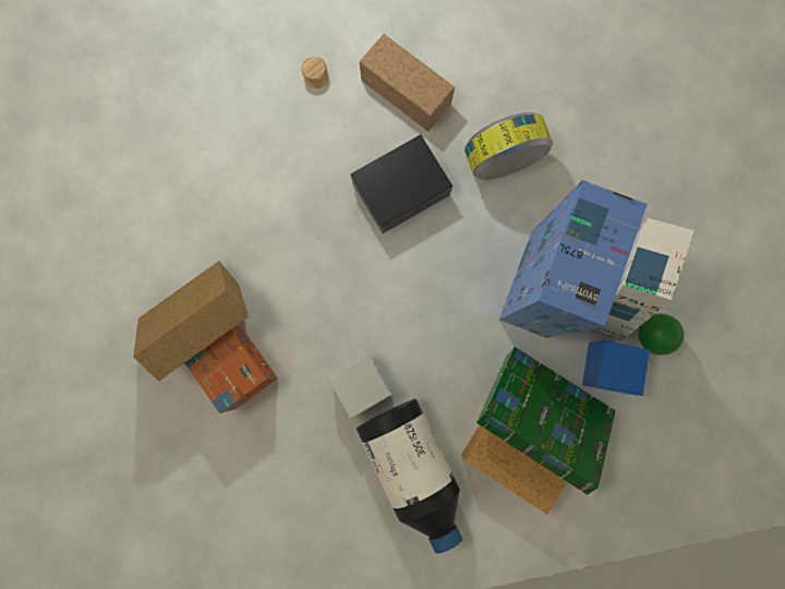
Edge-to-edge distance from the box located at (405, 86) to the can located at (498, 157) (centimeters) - 4.8 centimeters
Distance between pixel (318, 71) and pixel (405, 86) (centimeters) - 10.0 centimeters
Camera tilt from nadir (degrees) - 7 deg
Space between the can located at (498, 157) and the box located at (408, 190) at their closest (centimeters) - 2.4 centimeters
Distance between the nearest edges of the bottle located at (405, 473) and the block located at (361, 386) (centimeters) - 1.1 centimeters
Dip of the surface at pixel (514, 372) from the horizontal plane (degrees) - 38 deg
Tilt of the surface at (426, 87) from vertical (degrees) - 90 deg
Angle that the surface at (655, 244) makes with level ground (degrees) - 13 deg
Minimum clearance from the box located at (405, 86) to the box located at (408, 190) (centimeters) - 1.9 centimeters
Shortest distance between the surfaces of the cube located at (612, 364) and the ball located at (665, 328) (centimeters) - 0.6 centimeters
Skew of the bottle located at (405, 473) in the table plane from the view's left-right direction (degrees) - 64 deg
